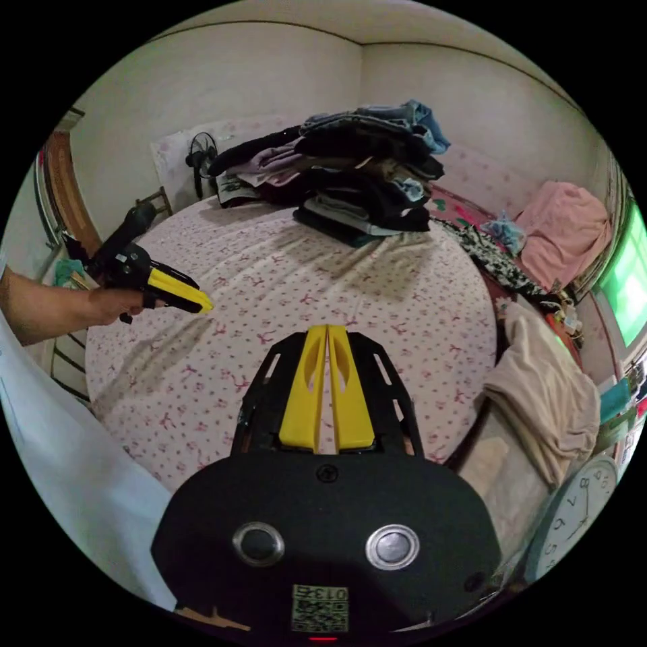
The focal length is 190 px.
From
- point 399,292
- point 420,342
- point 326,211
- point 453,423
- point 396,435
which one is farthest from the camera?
point 326,211

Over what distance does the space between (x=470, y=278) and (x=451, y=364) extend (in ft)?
1.001

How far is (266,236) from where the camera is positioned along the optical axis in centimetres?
45.6

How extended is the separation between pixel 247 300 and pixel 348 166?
1.095 feet

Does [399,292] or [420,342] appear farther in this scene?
[399,292]

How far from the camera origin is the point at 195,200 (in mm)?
1324

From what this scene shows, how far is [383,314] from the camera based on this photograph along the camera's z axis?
32.1 cm

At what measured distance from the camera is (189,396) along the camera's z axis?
0.723 ft

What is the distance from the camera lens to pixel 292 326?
29.8 centimetres

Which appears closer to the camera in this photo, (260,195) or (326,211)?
(326,211)

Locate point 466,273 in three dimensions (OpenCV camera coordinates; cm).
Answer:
(39.2, -14.9, 42.1)

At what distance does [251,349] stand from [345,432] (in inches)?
9.53

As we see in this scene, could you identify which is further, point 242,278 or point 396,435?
point 242,278

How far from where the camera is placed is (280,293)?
33.8 cm

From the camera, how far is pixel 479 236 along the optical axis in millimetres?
678

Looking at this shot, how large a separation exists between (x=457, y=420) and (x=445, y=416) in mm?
23

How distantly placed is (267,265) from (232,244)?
15.9 centimetres

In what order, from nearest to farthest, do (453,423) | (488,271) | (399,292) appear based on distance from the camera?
(453,423) < (399,292) < (488,271)

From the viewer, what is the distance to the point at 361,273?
38.0 cm

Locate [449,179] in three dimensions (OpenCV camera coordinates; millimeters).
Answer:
(1394, -1640, 1416)

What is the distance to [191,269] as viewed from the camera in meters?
0.379

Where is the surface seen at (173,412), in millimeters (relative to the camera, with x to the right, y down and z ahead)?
(-221, 125, 203)

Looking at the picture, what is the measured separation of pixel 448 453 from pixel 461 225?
1.260m
